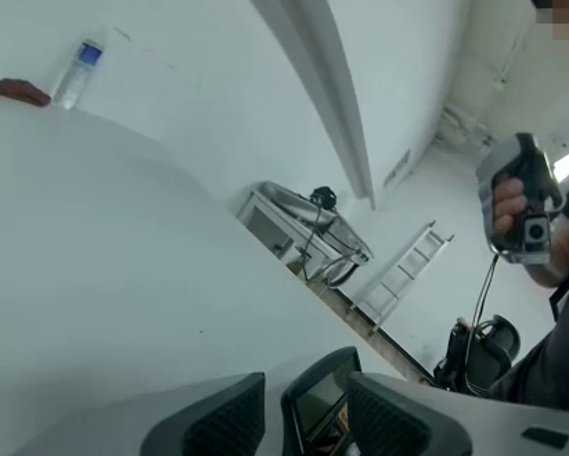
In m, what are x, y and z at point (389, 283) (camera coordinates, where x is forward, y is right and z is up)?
(2.689, 1.511, -0.752)

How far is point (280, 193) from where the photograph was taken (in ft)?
3.234

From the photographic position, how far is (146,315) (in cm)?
13.5

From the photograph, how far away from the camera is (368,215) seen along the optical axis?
9.813 feet

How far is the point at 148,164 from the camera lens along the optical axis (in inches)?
16.11

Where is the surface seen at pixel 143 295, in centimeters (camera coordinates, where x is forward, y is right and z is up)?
(14.9, -11.7, -5.0)

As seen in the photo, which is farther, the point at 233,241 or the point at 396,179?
the point at 396,179

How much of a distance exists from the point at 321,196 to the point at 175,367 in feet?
3.452

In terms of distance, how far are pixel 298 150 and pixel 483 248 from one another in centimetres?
299.4

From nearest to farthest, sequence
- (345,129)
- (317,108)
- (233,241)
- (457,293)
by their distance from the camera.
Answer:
(233,241), (317,108), (345,129), (457,293)

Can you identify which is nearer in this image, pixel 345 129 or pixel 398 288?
pixel 345 129

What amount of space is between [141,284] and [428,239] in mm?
3244

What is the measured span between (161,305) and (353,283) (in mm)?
3076

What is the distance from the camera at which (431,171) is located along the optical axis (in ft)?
8.955

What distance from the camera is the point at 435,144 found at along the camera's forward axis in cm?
275.0

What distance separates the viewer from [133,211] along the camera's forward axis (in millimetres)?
243

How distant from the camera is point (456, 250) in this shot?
2.391 m
